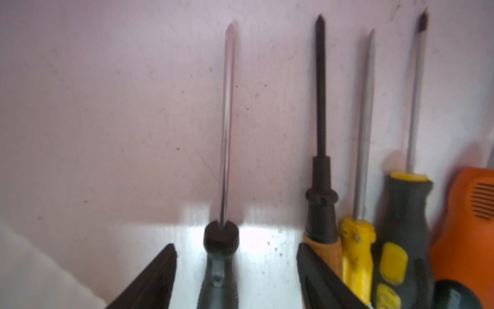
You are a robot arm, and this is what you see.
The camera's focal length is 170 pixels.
The left/right displacement of the screwdriver @ (221, 237) relative to the tool tip is 1.1 cm to the left.
Seen from the camera, the screwdriver @ (221, 237) lies at a depth of 9.0 cm.
